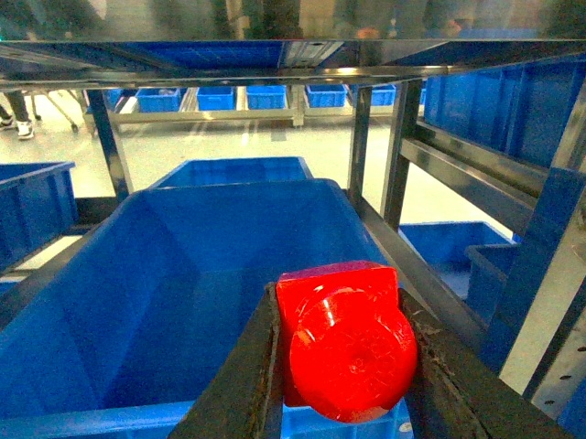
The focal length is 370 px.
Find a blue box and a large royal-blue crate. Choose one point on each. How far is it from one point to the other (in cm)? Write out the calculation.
Blue box: at (226, 171), depth: about 108.9 cm
Large royal-blue crate: at (131, 329), depth: about 50.8 cm
Difference in the image plane: about 31.1 cm
Depth difference = 108.9 - 50.8 = 58.1 cm
Distance = sqrt(difference in the image plane^2 + depth difference^2) = sqrt(31.1^2 + 58.1^2) = 65.9 cm
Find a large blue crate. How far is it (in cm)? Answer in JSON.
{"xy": [37, 201], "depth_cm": 92.2}
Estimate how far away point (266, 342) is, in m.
0.074
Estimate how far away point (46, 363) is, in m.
0.321
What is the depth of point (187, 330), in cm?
54.3
